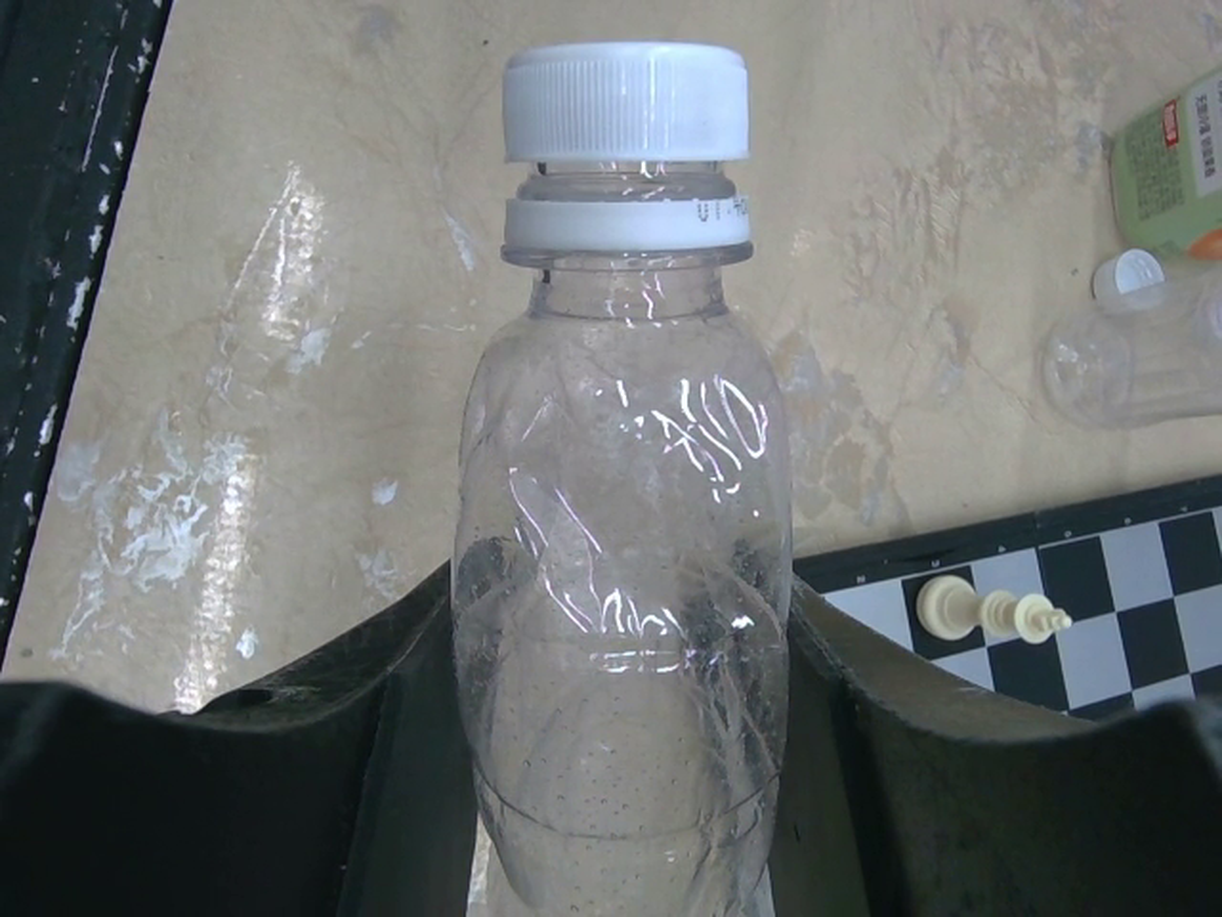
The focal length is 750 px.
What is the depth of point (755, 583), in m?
0.09
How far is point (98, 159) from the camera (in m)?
0.26
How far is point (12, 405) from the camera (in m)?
0.24
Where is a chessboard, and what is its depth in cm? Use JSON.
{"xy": [1131, 564], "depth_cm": 34.0}
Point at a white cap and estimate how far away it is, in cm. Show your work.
Pixel: (634, 100)
Opposite edges: (503, 102), (747, 102)
Apparent size = 747 − 503 = 244 px
Physical size ≈ 2.8 cm
Depth = focal length × physical size ÷ apparent size = 750 × 2.8 ÷ 244 = 8.6 cm
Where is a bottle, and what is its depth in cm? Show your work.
Pixel: (1165, 157)
Opposite edges: (1166, 102), (1166, 256)
Apparent size = 256 − 102 = 154 px
Physical size ≈ 7.2 cm
Depth = focal length × physical size ÷ apparent size = 750 × 7.2 ÷ 154 = 35.1 cm
